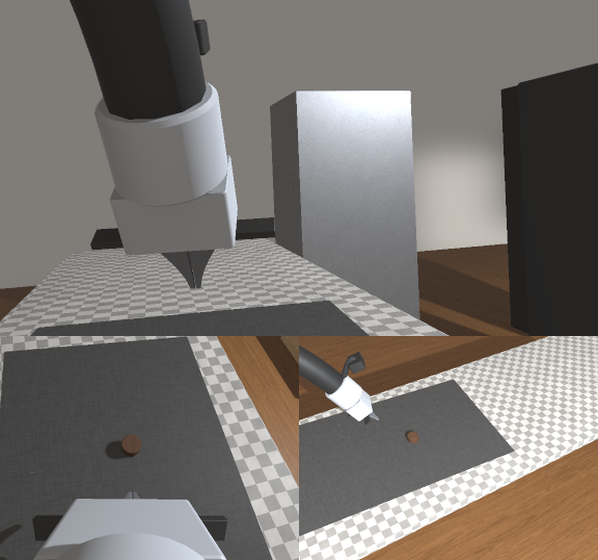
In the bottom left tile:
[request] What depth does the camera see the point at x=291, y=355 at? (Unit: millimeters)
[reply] 1526 millimeters
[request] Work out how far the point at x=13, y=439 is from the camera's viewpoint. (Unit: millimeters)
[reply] 272 millimeters
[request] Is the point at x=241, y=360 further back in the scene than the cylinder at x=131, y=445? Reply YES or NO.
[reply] YES
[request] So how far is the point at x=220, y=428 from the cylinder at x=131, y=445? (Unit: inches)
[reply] 6.8 inches
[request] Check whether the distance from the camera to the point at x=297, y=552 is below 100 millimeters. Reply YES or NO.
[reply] NO
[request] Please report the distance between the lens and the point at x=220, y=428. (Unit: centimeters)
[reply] 33.2 centimeters
